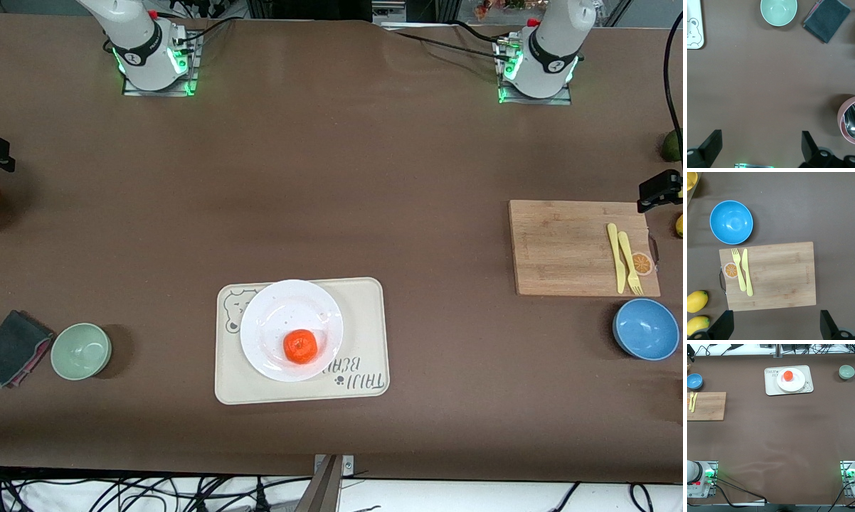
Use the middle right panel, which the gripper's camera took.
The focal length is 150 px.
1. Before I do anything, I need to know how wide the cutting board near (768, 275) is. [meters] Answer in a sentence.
The cutting board near (768, 275) has a width of 0.324 m.
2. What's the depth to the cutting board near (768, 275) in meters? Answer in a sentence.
The cutting board near (768, 275) has a depth from the camera of 0.528 m.
